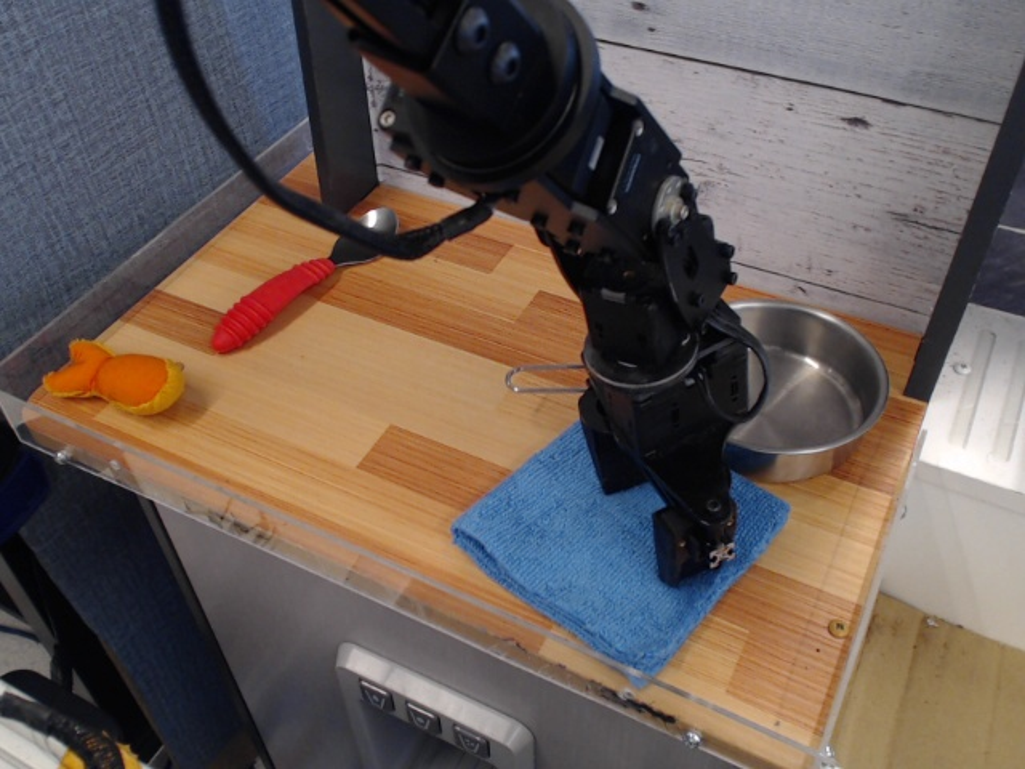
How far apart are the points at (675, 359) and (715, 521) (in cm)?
5.8
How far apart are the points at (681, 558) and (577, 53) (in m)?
0.206
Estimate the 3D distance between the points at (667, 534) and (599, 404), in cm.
6.9
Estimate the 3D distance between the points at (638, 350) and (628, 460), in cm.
10.9
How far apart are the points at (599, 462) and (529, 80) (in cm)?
23.0
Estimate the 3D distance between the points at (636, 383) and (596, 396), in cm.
8.0
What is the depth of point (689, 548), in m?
0.361
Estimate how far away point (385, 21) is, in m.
0.195
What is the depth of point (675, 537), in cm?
35.3
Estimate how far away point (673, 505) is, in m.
0.367
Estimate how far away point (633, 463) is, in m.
0.426
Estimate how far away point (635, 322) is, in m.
0.315
